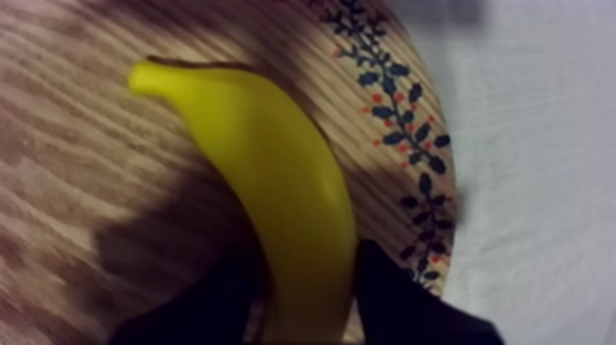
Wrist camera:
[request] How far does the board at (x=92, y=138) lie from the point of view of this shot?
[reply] 0.112 meters
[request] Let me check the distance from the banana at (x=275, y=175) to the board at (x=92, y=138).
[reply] 0.073 meters
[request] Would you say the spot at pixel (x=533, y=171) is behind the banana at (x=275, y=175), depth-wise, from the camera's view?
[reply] yes
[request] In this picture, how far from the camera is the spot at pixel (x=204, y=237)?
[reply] 0.130 meters
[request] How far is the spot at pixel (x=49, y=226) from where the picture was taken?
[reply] 0.115 meters
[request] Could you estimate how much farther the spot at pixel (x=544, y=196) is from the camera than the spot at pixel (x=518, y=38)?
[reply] 0.026 meters
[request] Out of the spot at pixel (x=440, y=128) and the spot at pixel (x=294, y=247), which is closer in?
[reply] the spot at pixel (x=294, y=247)
